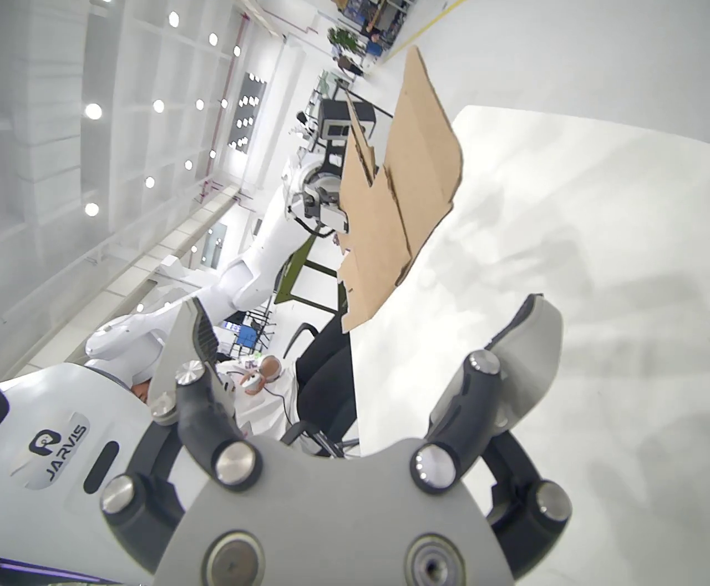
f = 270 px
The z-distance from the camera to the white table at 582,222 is 25 cm.
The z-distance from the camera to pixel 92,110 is 329 cm.
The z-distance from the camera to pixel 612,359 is 19 cm.
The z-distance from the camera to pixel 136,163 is 427 cm.
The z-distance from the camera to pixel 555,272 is 26 cm.
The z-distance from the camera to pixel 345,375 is 81 cm.
